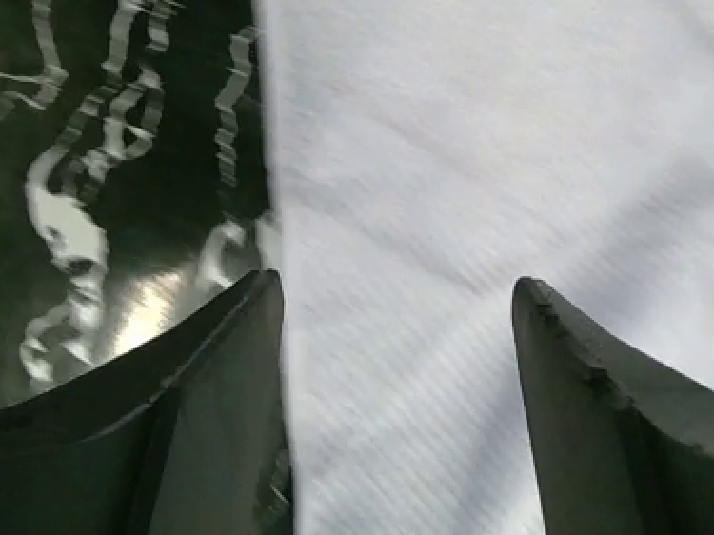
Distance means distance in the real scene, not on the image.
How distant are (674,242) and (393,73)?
14.2 centimetres

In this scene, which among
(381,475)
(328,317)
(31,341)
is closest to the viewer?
(31,341)

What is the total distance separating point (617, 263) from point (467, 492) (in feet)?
0.351

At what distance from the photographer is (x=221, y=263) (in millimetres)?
240

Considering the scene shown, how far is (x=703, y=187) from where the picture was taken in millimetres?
301

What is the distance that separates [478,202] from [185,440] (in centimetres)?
19.1

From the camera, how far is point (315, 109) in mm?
239

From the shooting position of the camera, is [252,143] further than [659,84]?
No

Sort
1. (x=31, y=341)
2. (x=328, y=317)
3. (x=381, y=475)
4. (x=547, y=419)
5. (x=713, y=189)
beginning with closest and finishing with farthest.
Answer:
1. (x=547, y=419)
2. (x=31, y=341)
3. (x=328, y=317)
4. (x=381, y=475)
5. (x=713, y=189)

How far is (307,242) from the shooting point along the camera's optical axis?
24.9 cm

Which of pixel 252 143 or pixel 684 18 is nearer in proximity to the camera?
pixel 252 143

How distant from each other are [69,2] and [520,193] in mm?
163

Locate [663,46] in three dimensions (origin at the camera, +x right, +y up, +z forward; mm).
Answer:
(122, 88, 282)

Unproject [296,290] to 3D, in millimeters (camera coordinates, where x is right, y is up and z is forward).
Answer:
(-20, -7, 252)

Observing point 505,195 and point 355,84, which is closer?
point 355,84

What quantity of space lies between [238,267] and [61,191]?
0.058m

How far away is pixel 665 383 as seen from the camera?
91 mm

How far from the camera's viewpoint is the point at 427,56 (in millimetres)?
248

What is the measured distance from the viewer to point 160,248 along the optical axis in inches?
9.14

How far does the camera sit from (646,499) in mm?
72

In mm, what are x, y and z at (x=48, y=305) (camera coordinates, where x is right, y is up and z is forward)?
(-90, -11, 225)

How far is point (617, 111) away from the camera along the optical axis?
0.280 m
